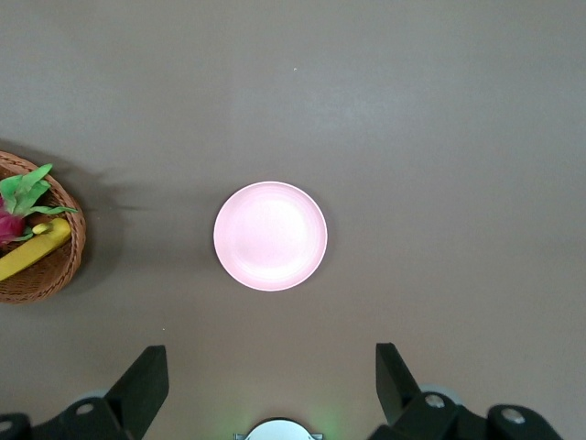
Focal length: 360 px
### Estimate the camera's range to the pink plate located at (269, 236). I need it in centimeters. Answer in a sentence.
The range from the camera to the pink plate located at (269, 236) is 63cm.

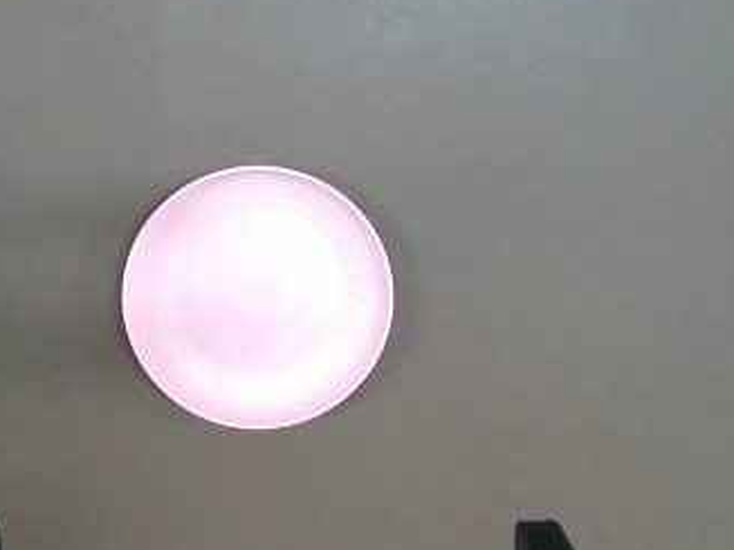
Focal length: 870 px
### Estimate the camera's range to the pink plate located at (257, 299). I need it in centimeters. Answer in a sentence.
The range from the camera to the pink plate located at (257, 299) is 64cm.

